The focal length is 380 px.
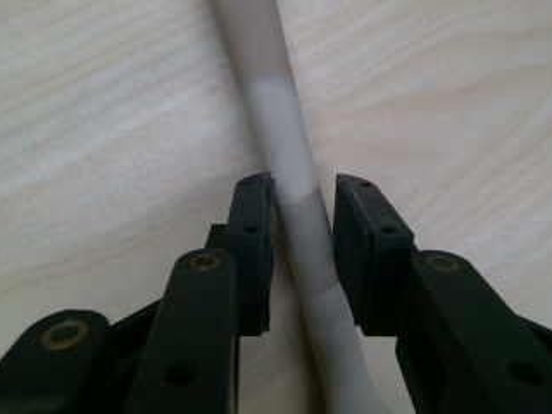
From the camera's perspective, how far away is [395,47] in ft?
0.41

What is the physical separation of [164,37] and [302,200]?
0.239 ft

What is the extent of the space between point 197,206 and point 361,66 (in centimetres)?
7.1

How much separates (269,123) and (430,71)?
6.6 cm

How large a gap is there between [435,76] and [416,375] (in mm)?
98

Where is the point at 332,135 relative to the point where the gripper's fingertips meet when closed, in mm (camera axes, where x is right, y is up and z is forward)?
(8, 25, 11)

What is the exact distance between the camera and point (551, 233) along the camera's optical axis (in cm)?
12.4

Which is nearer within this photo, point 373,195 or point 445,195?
point 373,195

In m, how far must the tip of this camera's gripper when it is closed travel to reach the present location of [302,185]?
0.02

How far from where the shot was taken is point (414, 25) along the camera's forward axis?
5.01 inches

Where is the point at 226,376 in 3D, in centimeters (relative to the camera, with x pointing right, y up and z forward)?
(-0.7, -2.3, 5.0)

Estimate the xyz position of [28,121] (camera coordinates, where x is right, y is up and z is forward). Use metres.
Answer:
(-0.078, 0.027, 0.117)

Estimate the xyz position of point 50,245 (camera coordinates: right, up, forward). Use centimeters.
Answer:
(-6.9, -1.2, 11.4)

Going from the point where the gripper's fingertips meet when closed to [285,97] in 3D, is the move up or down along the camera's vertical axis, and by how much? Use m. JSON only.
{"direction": "up", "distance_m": 0.031}

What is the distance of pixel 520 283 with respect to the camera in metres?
0.12

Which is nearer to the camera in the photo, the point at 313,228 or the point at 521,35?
the point at 313,228

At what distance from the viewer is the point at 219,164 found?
0.12 meters

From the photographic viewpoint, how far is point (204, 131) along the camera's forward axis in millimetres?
120

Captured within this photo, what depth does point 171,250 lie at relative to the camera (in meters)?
0.12

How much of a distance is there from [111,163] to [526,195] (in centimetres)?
13.7

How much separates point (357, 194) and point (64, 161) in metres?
0.09

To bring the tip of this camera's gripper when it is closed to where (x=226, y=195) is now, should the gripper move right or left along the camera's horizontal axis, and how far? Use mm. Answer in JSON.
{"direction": "left", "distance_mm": 26}

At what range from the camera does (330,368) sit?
0.10m

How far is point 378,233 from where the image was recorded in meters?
0.08

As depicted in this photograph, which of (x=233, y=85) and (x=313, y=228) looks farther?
(x=233, y=85)
